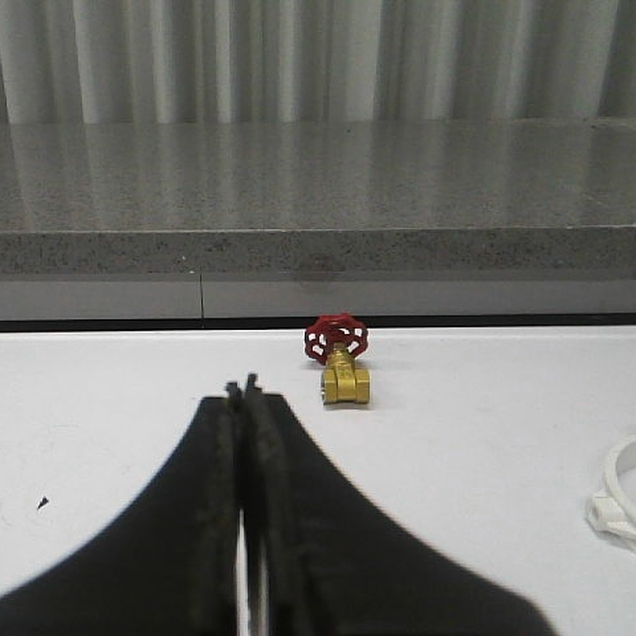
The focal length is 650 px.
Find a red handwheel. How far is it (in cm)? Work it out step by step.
Pixel: (333, 330)
Endpoints: (305, 341), (366, 334)
Apparent size = √((366 − 305)² + (341 − 334)²) = 61 px
True size ≈ 4.8 cm
Depth = focal length × true size / apparent size = 650 × 4.8 / 61 = 51.1 cm
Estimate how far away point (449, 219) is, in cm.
57.4
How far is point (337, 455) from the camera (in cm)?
43.1
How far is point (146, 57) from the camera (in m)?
1.10
